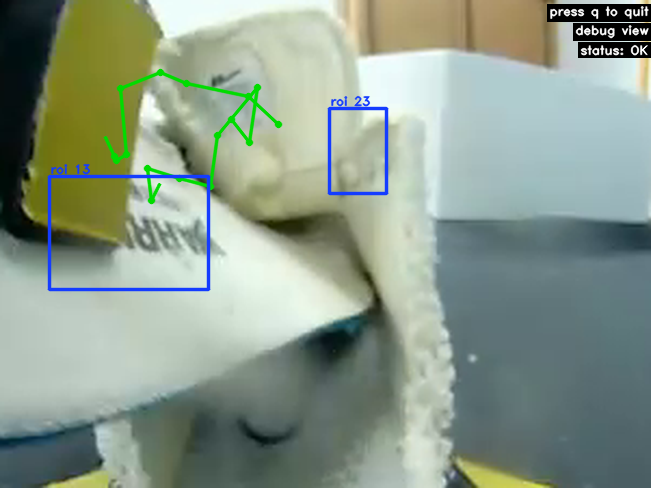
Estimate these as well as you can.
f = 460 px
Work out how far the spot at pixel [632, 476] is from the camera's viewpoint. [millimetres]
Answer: 118 mm
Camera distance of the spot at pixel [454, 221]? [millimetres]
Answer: 380 mm
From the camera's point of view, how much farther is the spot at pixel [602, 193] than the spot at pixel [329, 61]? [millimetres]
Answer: 232 mm
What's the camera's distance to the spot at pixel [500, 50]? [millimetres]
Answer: 1437 mm
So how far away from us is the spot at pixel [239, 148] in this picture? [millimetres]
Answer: 189 mm
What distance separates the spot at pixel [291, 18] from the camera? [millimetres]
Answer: 172 mm
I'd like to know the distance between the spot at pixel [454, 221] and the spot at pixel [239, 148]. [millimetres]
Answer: 241 mm
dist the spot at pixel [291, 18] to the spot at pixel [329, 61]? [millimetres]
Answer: 25 mm
